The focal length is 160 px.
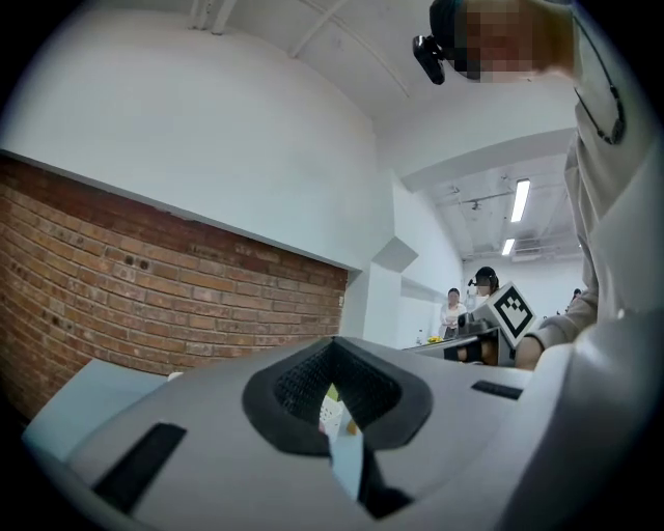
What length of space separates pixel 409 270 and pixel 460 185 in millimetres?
1975

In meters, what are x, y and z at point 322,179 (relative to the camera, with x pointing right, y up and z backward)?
(-0.054, 0.470, -0.824)

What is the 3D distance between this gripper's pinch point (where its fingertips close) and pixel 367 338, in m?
0.891

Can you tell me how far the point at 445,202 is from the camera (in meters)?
2.443

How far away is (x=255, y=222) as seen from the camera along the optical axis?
0.582m

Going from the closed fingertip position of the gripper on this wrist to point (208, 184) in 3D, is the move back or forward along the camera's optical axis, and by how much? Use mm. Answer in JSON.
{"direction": "forward", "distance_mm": 348}

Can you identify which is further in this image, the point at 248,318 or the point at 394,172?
the point at 394,172

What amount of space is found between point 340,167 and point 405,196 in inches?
20.26

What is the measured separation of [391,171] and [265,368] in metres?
1.248

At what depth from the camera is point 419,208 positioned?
1.909 meters

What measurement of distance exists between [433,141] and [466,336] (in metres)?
1.353

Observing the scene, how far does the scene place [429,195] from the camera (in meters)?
2.379

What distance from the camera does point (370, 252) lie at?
3.162ft

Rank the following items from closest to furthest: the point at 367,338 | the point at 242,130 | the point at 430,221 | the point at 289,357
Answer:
1. the point at 289,357
2. the point at 242,130
3. the point at 367,338
4. the point at 430,221

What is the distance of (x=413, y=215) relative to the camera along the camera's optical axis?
3.597 ft

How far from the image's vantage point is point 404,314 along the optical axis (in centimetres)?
159.9

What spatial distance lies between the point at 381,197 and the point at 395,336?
1.008 meters

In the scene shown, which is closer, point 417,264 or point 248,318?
point 248,318

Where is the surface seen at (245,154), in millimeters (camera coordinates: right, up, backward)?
(-374, 473, -548)

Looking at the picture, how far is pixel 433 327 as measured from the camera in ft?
7.642

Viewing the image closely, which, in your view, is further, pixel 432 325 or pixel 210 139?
pixel 432 325

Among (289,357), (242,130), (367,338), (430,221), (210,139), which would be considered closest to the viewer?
(289,357)

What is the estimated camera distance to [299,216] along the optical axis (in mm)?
715

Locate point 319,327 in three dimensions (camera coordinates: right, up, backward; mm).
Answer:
(-76, -389, -902)

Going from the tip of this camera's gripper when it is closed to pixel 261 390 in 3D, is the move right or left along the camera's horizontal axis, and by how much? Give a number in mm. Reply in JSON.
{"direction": "left", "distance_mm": 34}

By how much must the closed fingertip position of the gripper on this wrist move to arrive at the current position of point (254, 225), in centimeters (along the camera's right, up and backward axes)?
(-31.4, 20.2, -46.8)

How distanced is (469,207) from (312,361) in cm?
369.0
